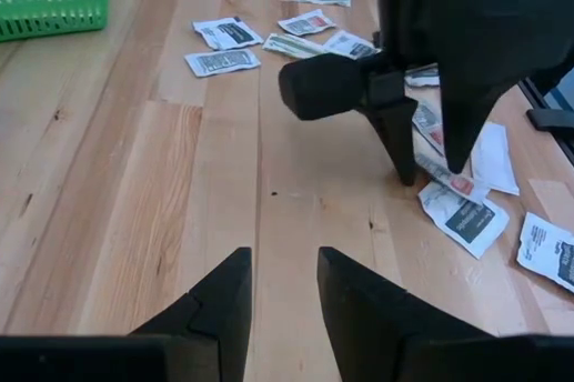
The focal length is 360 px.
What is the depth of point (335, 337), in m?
0.090
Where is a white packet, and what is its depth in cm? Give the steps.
Pixel: (472, 222)
Endpoints: (429, 185), (495, 238)
Size in pixels = sqrt((495 - 429)^2 + (238 - 185)^2) = 85 px
Real size: about 5.7 cm
Depth = focal length * real size / size in pixels = 360 * 5.7 / 85 = 24.1 cm
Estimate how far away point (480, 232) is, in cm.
24.7
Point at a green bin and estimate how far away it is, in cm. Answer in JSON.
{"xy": [21, 18], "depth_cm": 28.9}
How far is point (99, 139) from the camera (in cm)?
25.1
